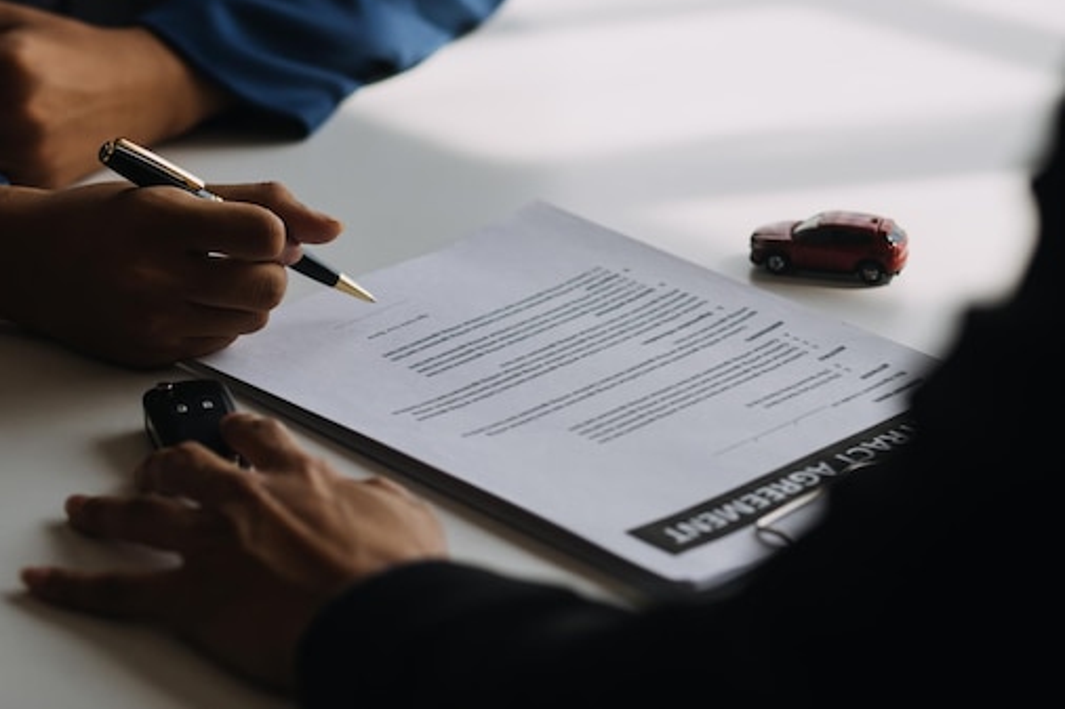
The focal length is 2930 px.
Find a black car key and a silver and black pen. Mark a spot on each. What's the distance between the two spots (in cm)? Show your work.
Black car key: at (188, 415), depth ~ 114.5 cm
Silver and black pen: at (184, 179), depth ~ 123.1 cm
Offset in the image plane ~ 9.5 cm
Depth offset = 123.1 - 114.5 = 8.6 cm
Distance = sqrt(offset in the image plane**2 + depth offset**2) = sqrt(9.5**2 + 8.6**2) = 12.8 cm
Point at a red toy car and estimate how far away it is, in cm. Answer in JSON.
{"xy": [832, 245], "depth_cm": 126.1}
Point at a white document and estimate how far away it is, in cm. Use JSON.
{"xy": [586, 394], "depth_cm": 116.1}
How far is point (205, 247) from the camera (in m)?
1.201
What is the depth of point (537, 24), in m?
1.590
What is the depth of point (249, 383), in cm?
118.6
